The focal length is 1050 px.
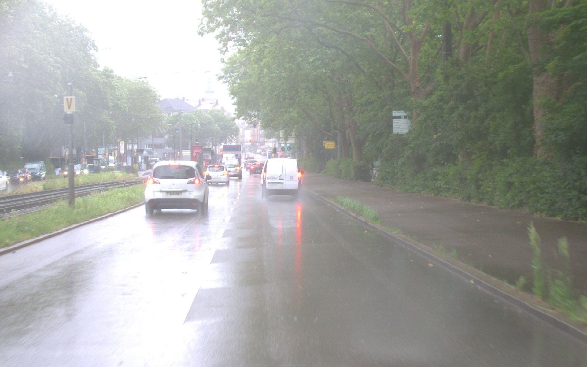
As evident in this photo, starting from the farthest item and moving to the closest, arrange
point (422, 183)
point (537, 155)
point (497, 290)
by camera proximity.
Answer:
point (422, 183), point (537, 155), point (497, 290)

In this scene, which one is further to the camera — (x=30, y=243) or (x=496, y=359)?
(x=30, y=243)

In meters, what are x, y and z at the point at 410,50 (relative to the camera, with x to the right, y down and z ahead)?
(5.76, -6.21, 50.66)

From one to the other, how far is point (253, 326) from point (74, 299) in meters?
19.1

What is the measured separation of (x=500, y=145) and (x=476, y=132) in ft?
10.7

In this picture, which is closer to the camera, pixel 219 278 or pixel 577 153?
pixel 219 278

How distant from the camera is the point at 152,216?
28887 millimetres

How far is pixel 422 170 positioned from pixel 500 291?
34740mm

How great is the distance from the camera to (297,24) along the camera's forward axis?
53910 mm

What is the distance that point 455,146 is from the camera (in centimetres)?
3929

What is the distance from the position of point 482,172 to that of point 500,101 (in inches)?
97.0

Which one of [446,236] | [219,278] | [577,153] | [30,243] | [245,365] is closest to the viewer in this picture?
[245,365]

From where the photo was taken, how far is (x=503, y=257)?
15859 mm

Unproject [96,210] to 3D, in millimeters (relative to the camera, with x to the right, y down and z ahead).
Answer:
(-5215, 818, 28066)

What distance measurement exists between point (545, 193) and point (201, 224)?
33.7 feet

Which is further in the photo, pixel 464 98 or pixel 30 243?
pixel 464 98

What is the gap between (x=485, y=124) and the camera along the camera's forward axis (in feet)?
110

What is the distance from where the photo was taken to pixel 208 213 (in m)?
30.8

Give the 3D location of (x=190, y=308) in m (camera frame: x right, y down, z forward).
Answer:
(-1.08, 1.37, 11.25)

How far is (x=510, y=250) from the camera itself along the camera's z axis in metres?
16.8

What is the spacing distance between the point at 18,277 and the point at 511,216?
14836 mm

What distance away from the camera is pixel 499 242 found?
18252mm

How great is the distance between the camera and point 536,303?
445 inches
